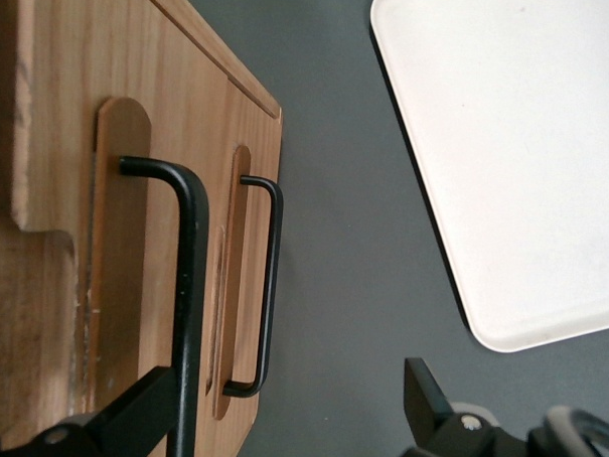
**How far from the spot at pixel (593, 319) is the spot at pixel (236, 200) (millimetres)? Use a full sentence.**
In the real scene, the spot at pixel (236, 200) and the spot at pixel (593, 319) are separated by 365 millimeters, point to point.

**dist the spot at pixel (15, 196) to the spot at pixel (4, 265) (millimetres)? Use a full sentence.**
In the real scene, the spot at pixel (15, 196) and the spot at pixel (4, 265) are separated by 20 millimeters, point to point.

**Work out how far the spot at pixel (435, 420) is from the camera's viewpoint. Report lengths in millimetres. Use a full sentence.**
The spot at pixel (435, 420) has a depth from the camera of 101 millimeters.

